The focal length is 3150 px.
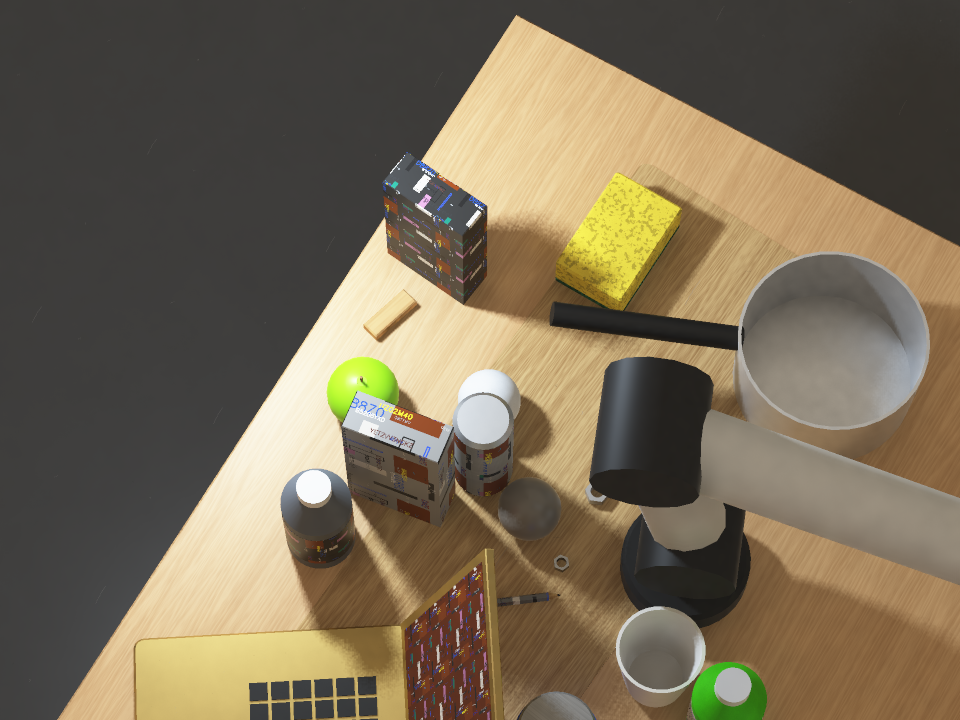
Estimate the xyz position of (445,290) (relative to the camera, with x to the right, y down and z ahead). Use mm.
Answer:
(-32, -64, 2896)

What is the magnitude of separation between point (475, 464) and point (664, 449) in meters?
0.340

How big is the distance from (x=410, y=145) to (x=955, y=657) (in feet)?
3.879

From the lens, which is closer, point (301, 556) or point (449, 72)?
point (301, 556)

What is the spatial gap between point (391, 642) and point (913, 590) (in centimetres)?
46.6

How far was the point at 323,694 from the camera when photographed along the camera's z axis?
9.023 feet

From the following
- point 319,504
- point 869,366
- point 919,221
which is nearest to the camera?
point 319,504

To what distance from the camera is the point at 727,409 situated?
2860 mm

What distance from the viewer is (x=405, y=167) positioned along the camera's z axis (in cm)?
277.1

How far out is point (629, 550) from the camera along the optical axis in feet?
9.103

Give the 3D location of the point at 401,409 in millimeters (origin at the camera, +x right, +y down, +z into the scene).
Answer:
(-67, 42, 2673)

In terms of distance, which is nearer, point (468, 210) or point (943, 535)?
point (943, 535)

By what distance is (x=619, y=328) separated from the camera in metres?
2.769

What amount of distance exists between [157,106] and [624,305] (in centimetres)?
102.9

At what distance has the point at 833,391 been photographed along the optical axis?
286.2 centimetres

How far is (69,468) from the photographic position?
3.570m

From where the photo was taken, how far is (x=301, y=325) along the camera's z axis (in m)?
3.633
